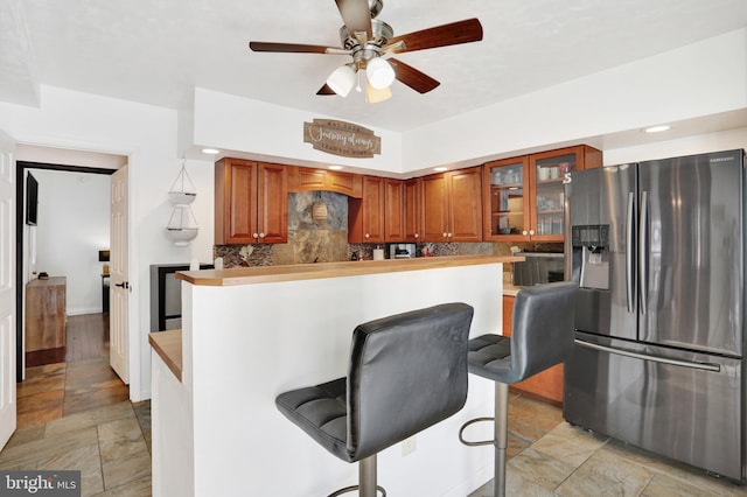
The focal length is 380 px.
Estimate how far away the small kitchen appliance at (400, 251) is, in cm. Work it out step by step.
Edge pixels: (389, 251), (416, 250)
Physical span ~ 36.9 cm
Span in pixels = sqrt((416 - 389)**2 + (251 - 250)**2) = 27 px
Distance from the camera = focal length * physical span / span in pixels = 380 * 36.9 / 27 = 519.3 cm
